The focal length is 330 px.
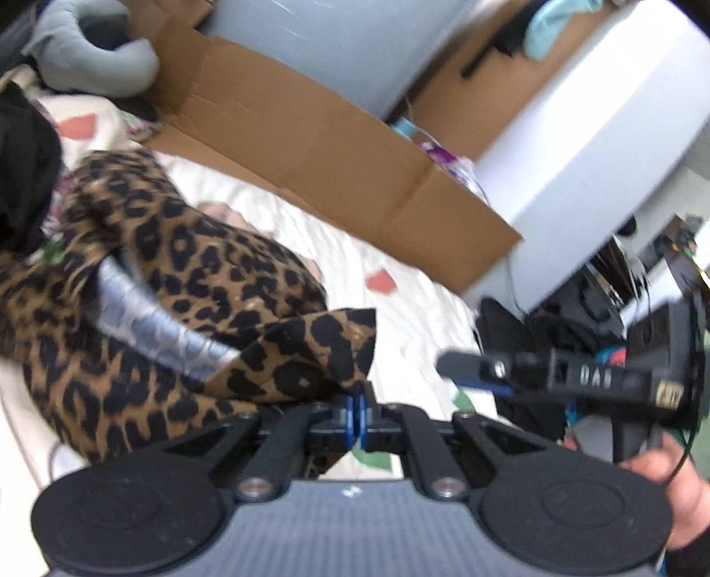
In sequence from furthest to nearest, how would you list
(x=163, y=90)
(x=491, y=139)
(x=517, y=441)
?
(x=491, y=139) → (x=163, y=90) → (x=517, y=441)

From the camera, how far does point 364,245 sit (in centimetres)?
58.6

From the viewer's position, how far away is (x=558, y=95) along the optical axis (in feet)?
1.75

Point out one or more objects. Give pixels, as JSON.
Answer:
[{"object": "leopard-print garment", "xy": [187, 283]}]

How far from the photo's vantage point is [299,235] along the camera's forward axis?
487mm

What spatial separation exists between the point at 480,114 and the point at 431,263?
1.454ft

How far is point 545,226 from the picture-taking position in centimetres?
55.4

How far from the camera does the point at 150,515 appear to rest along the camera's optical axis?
1.70 inches

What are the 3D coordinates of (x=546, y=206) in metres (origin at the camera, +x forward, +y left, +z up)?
(0.532, -0.379, 0.199)

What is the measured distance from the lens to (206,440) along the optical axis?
0.07m

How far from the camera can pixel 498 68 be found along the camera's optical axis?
582mm

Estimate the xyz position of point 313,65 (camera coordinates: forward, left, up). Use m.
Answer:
(0.463, 0.068, 0.433)

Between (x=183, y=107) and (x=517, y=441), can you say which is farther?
(x=183, y=107)

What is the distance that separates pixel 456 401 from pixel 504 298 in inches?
13.25

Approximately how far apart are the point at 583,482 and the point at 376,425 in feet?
0.21

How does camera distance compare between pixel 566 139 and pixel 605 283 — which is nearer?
pixel 566 139

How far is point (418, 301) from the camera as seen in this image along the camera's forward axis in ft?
1.83

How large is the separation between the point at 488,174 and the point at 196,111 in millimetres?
661
